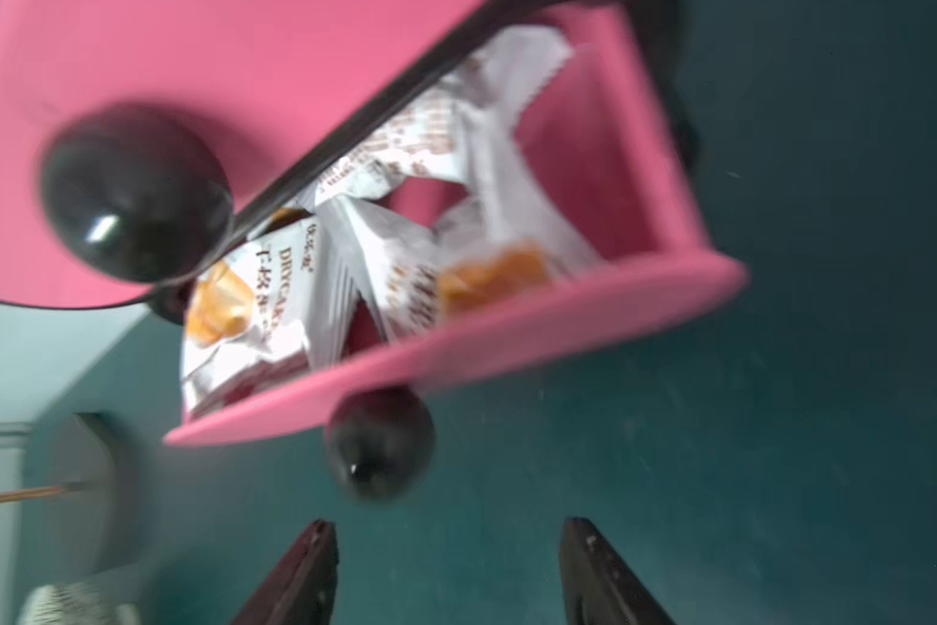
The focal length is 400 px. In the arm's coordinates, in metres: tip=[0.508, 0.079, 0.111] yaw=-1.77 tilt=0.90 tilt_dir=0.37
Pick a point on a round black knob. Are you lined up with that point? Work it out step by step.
Round black knob: at (136, 195)
Where the gripper would land, going straight down: (565, 498)
Gap right in the picture ≈ -0.023 m
Gap up in the picture ≈ 0.064 m
Picture right, in the arm's axes = (cos(yaw), sin(yaw)) = (cos(-1.77), sin(-1.77)) = (-0.198, -0.980)
Picture up, in the arm's axes = (-sin(yaw), cos(yaw)) = (0.980, -0.198)
Move = gap right × picture right + gap up × picture up = -0.023 × (-0.198, -0.980) + 0.064 × (0.980, -0.198) = (0.067, 0.010) m
New position = tip + move = (0.508, 0.079) + (0.067, 0.010) = (0.575, 0.089) m
Distance to move = √(0.067² + 0.010²) = 0.068 m
Lined up (within 0.02 m)? 0.068 ≥ 0.02, so no
